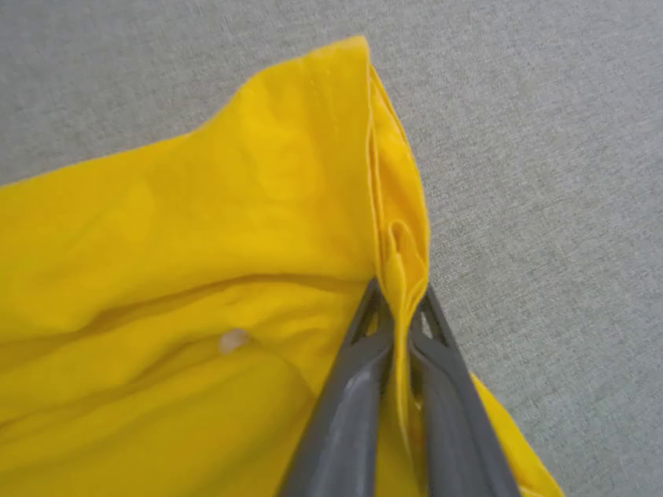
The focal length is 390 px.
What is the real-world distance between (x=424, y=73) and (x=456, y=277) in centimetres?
8.2

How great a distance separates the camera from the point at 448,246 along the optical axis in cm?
13.2

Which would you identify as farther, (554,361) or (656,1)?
(656,1)

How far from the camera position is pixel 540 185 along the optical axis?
13.6 centimetres

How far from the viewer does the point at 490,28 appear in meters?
0.155

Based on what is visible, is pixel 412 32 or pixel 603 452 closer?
pixel 603 452

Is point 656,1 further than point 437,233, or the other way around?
point 656,1

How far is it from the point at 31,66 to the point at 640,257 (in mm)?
235

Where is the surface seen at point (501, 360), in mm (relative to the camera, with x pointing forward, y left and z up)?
(123, -57, -38)

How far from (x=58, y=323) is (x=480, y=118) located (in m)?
0.153

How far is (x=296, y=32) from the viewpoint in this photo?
0.503ft

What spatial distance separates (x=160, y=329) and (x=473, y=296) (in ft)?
0.321

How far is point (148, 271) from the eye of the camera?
117mm

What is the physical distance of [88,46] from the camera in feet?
0.497

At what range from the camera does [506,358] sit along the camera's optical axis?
0.123 meters

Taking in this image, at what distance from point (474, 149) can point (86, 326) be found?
13.9cm

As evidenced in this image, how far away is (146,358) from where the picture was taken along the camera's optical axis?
11.8cm

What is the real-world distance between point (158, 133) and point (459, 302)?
118mm

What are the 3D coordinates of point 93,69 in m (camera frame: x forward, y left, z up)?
(0.148, 0.084, 0.064)

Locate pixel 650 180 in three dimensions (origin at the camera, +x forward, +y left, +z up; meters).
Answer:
(0.140, -0.129, 0.028)

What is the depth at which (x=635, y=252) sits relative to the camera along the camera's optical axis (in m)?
0.133
